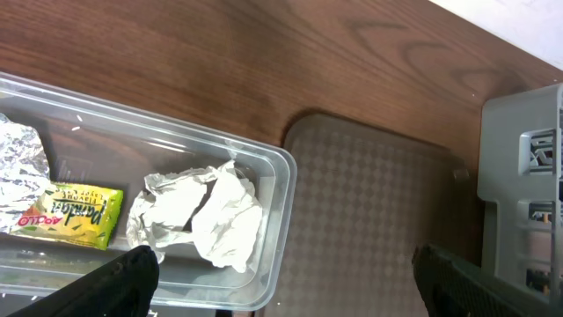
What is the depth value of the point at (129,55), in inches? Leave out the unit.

11.9

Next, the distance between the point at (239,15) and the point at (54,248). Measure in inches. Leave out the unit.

12.4

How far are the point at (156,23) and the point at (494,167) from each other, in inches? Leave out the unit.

19.9

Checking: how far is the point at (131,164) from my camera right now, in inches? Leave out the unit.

11.5

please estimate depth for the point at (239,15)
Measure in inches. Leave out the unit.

13.7

